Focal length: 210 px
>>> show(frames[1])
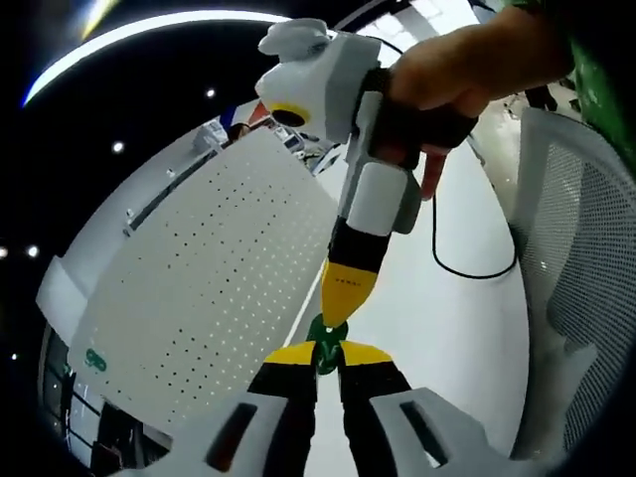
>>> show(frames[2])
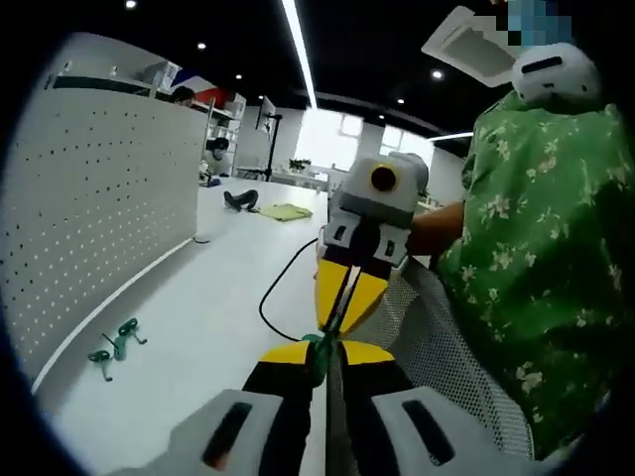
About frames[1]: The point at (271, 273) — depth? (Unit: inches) 16.7 inches
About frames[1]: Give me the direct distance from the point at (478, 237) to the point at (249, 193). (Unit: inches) 17.5 inches
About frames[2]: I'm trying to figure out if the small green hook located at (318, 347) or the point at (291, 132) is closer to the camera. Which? the small green hook located at (318, 347)
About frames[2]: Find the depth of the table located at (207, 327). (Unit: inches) 11.2 inches
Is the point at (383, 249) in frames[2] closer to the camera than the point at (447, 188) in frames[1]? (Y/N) Y
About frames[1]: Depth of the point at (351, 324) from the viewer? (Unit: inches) 13.2 inches
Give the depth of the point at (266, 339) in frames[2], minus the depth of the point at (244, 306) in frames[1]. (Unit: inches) -2.6 inches
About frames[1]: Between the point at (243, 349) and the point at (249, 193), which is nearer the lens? the point at (243, 349)
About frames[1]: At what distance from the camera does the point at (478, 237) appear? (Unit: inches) 10.3 inches
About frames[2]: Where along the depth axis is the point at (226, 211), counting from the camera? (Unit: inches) 33.6 inches
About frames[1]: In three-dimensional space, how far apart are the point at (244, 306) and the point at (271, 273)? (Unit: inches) 3.6 inches
